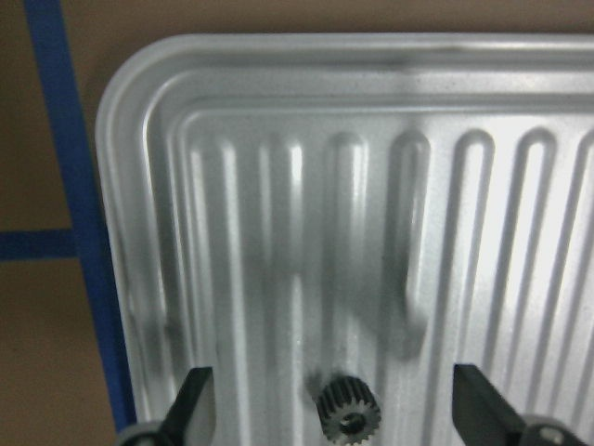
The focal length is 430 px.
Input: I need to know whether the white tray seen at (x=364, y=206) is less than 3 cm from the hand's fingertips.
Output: No.
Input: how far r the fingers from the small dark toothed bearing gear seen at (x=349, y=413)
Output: Approximately 14 mm.
